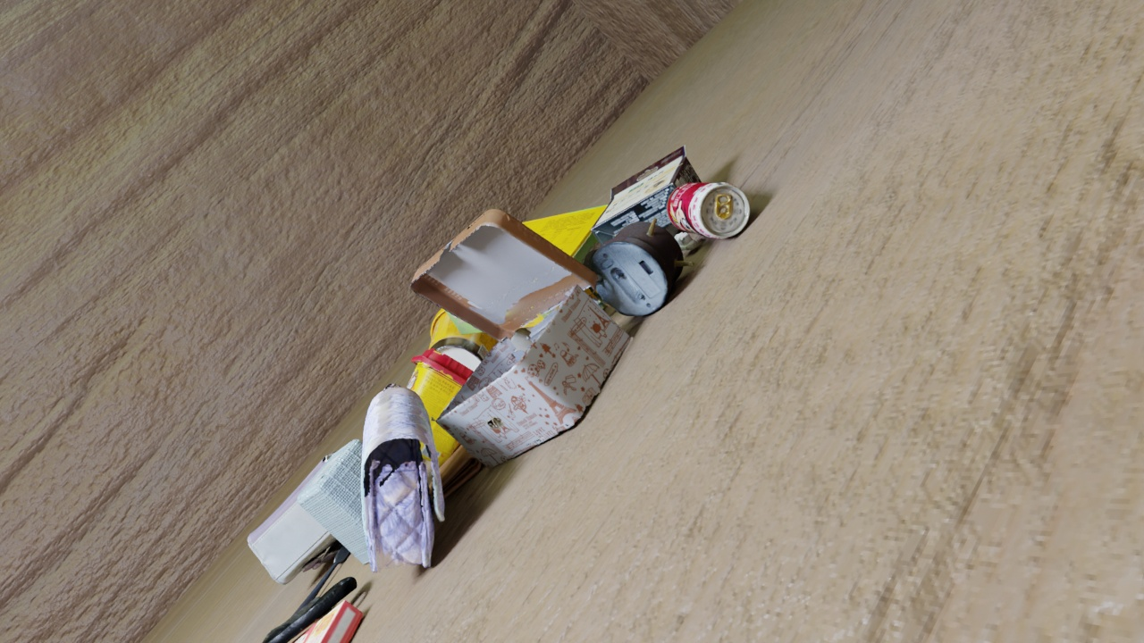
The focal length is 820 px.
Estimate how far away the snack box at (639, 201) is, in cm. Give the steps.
Edge pixels: (596, 238), (699, 176)
Actual size ≈ 14.2 cm
Size in the image = √((699 - 596)² + (238 - 176)²) = 120 px
Distance from the camera = focal length × actual size / size in the image = 820 × 14.2 / 120 = 97.0 cm
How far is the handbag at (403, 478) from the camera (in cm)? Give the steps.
Edge pixels: (400, 386), (404, 563)
Actual size ≈ 17.3 cm
Size in the image = √((404 - 400)² + (563 - 386)²) = 177 px
Distance from the camera = focal length × actual size / size in the image = 820 × 17.3 / 177 = 80.1 cm
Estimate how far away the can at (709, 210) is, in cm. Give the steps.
Edge pixels: (666, 210), (751, 210)
Actual size ≈ 8.5 cm
Size in the image = 751 - 666 = 85 px
Distance from the camera = focal length × actual size / size in the image = 820 × 8.5 / 85 = 82.0 cm
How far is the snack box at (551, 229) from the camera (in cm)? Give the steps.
Edge pixels: (434, 327), (604, 206)
Actual size ≈ 26.8 cm
Size in the image = √((604 - 434)² + (327 - 206)²) = 209 px
Distance from the camera = focal length × actual size / size in the image = 820 × 26.8 / 209 = 105.1 cm
